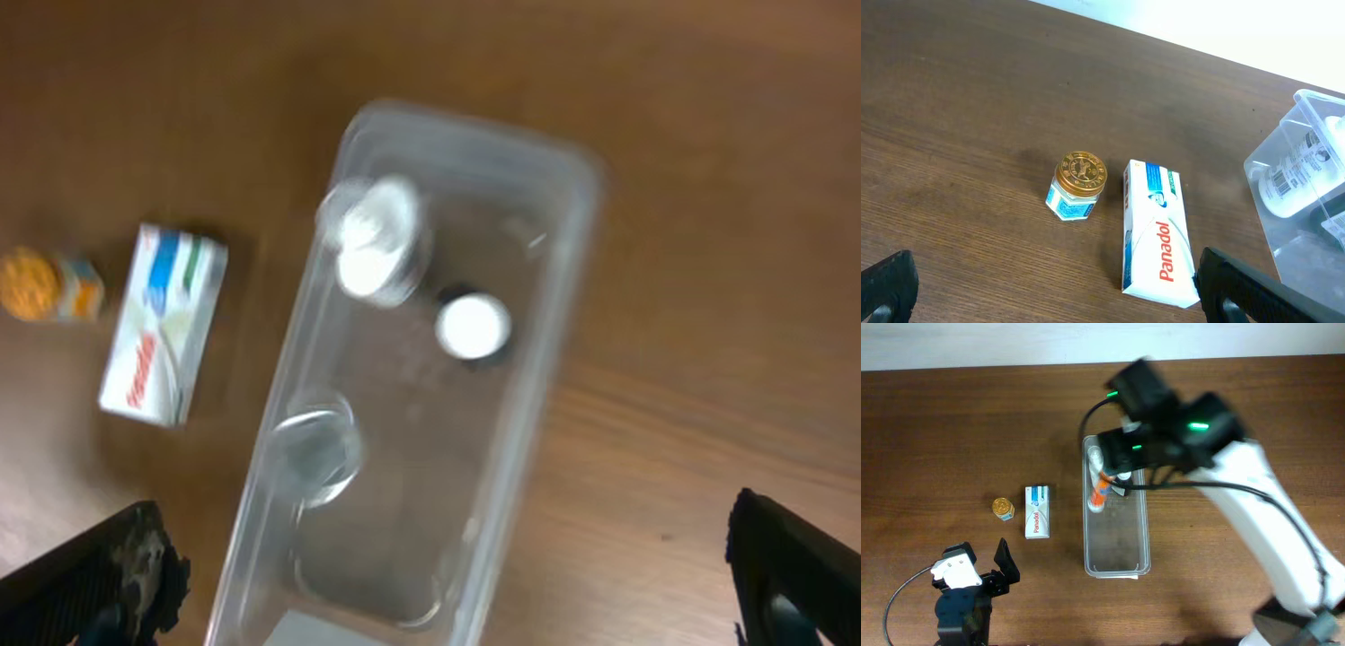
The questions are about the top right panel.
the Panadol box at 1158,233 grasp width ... 0.051 meters
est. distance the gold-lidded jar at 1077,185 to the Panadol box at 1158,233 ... 0.077 meters
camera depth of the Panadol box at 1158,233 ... 0.230 meters
